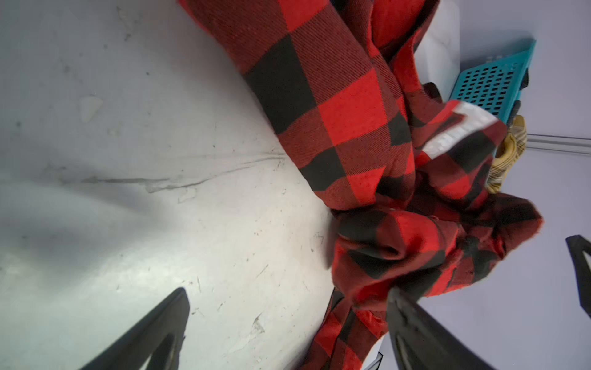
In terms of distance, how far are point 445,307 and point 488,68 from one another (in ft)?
1.902

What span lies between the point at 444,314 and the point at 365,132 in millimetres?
721

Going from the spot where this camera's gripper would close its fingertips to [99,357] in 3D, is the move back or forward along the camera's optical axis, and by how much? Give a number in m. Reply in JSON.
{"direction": "back", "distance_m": 0.035}

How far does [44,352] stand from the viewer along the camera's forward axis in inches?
3.68

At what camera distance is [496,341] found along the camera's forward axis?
520mm

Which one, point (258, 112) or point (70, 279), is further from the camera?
point (258, 112)

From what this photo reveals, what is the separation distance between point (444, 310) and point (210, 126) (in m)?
0.773

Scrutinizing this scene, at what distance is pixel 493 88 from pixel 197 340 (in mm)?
587

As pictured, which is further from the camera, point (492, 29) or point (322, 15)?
point (492, 29)

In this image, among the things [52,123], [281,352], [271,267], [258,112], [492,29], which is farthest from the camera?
[492,29]

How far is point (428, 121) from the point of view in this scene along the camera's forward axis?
0.173 meters

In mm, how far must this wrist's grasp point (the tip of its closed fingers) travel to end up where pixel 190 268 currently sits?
74

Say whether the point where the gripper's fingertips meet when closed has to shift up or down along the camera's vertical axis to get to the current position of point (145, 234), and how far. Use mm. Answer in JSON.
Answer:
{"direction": "up", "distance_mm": 25}

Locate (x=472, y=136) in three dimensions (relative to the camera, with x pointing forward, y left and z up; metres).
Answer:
(0.196, -0.171, 0.041)

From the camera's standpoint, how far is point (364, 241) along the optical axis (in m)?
0.172

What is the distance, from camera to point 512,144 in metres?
0.480

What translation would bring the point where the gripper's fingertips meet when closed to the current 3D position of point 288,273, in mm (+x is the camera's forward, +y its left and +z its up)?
(113, 2, -34)

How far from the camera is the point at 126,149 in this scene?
0.096 m

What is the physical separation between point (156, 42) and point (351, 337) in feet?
1.147

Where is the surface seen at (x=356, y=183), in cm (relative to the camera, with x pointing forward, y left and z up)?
(14.4, -4.5, -0.1)

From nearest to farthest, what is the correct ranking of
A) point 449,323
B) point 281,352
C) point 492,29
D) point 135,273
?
point 135,273 → point 281,352 → point 492,29 → point 449,323

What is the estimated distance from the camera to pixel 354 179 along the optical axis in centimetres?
14.2

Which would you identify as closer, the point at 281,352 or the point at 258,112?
the point at 258,112

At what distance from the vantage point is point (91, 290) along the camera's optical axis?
0.100 metres

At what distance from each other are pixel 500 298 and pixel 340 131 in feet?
2.404

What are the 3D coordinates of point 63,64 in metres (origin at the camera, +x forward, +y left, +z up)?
(0.077, 0.085, 0.041)

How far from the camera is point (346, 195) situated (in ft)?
0.506
